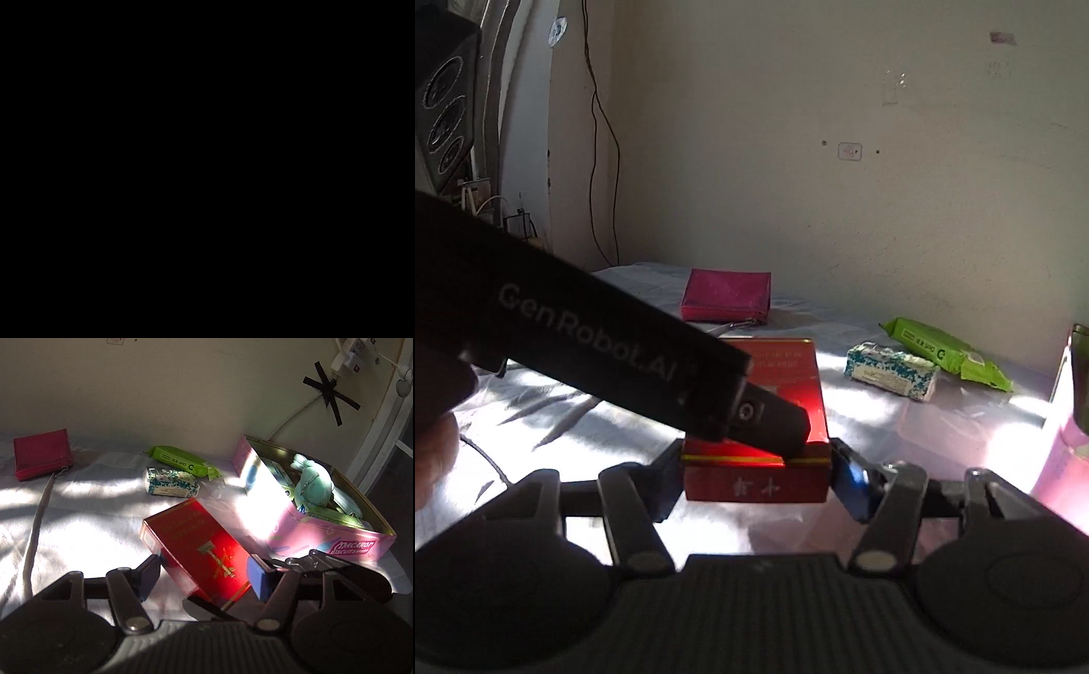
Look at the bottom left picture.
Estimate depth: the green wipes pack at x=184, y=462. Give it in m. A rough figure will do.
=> 0.37
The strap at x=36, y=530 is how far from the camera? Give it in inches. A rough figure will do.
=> 8
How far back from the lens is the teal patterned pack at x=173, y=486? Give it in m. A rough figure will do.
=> 0.31
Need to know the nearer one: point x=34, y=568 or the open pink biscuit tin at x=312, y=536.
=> point x=34, y=568
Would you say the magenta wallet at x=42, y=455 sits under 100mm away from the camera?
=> no
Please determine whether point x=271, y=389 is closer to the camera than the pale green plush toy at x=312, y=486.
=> no
